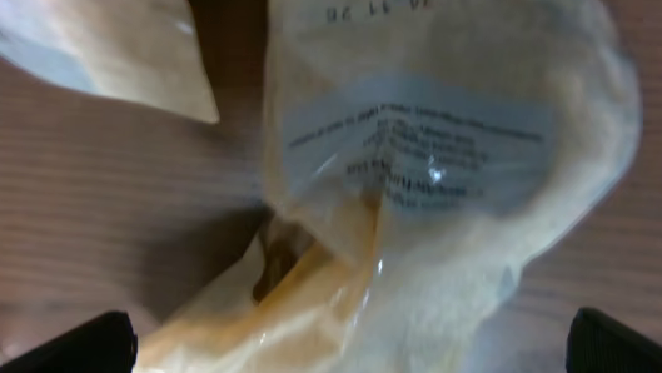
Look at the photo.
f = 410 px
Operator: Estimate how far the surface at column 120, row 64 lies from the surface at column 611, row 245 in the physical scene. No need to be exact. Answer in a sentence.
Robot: I'd say 18 centimeters.
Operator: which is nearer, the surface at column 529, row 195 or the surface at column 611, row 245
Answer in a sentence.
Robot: The closer one is the surface at column 529, row 195.
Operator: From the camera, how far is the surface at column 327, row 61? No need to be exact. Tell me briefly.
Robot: Close to 10 centimeters.
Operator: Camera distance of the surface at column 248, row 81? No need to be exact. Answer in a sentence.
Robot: The camera is 15 centimeters from the surface at column 248, row 81.
